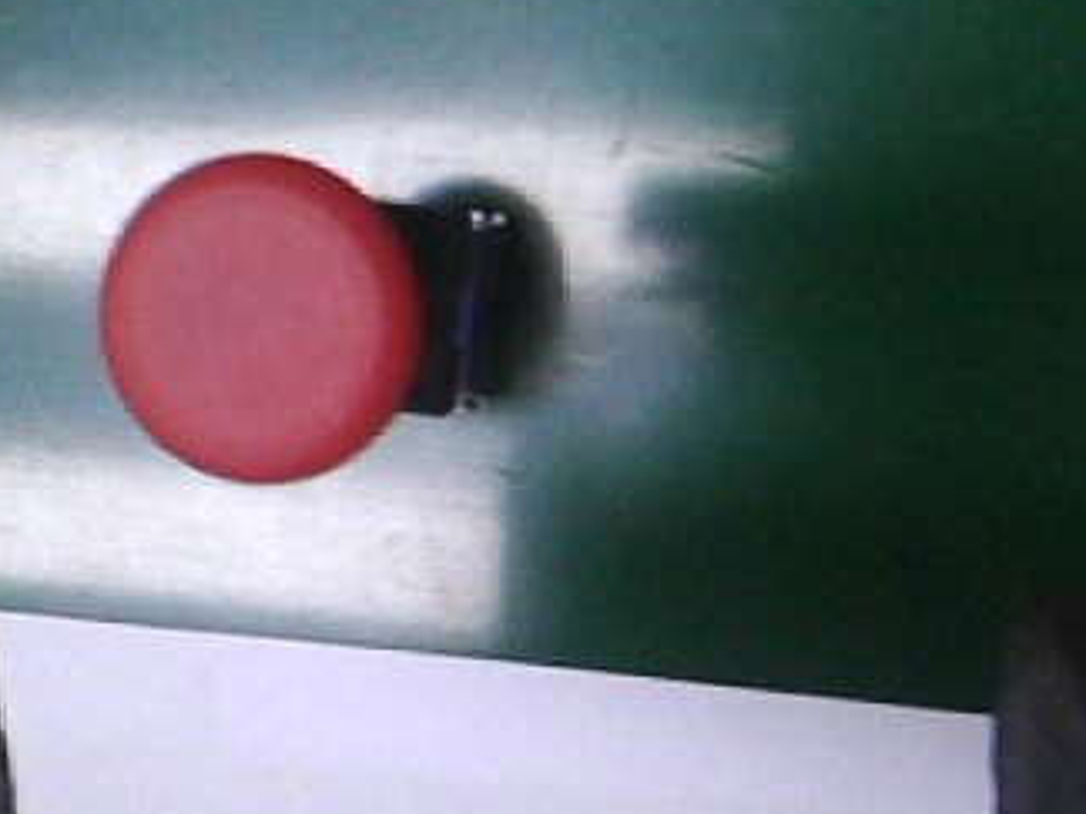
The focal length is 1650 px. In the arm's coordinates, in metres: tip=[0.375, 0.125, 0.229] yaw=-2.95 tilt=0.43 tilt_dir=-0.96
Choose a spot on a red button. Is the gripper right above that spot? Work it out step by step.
Red button: at (256, 313)
Spot straight below the gripper: (691, 525)
Gap right in the picture ≈ -0.036 m
Gap up in the picture ≈ 0.033 m
Picture right, in the arm's axes = (cos(yaw), sin(yaw)) = (cos(-2.95), sin(-2.95)) = (-0.982, -0.190)
Picture up, in the arm's axes = (-sin(yaw), cos(yaw)) = (0.190, -0.982)
Move = gap right × picture right + gap up × picture up = -0.036 × (-0.982, -0.190) + 0.033 × (0.190, -0.982) = (0.042, -0.026) m
New position = tip + move = (0.375, 0.125) + (0.042, -0.026) = (0.417, 0.099) m
Length of the move = √(0.042² + (-0.026)²) = 0.049 m
Lined up (within 0.02 m)? 0.049 ≥ 0.02, so no
